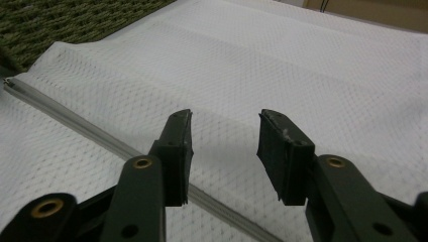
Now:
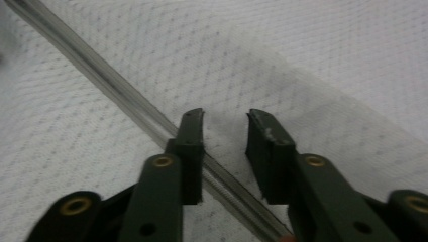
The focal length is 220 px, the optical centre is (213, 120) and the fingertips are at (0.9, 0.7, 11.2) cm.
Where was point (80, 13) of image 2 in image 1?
[64, 92]
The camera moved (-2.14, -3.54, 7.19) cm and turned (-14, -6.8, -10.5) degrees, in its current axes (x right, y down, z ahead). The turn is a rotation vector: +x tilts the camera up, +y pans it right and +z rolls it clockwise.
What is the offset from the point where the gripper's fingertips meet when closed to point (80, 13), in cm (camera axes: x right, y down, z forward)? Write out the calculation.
Same point in image 1: (64, 92)
Lens distortion: small
Without the rotation = (64, 92) rotated by (14, 6.8, 10.5) degrees = (102, 13)
Disparity in x = 102 - 80 = 22 px
Pixels from centre = 102 - 213 = -111 px
Depth = (focal length · move right - pixels from centre · move ahead) / disparity = (220 · (-2.14) - (-111) · 7.19) / 22 = (-470.8 - (-798.09)) / 22 = 327.29 / 22 = 14.9 cm
Right of the camera = (x - centre x) · depth / focal length = (80 - 213) · 14.9 / 220 = -9.0 cm
Down from the camera = (y - centre y) · depth / focal length = (13 - 120) · 14.9 / 220 = -7.2 cm
From the fingertips = (right, down, depth) - fingertips = (-9.0, -7.2, 14.9) - (0.9, 0.7, 11.2) = (-9.9, -7.9, 3.7) cm
Is that point where the fingertips would close? no
